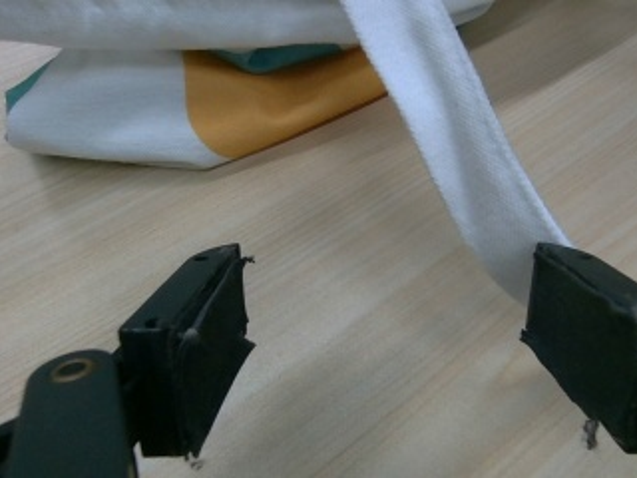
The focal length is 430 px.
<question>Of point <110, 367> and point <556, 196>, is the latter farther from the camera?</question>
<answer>yep</answer>
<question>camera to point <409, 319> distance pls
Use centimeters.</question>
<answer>approximately 14.0 cm</answer>
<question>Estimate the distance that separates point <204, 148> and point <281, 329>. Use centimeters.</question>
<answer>approximately 7.8 cm</answer>
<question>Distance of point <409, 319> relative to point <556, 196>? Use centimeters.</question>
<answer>approximately 8.1 cm</answer>
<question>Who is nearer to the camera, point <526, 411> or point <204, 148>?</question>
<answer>point <526, 411></answer>
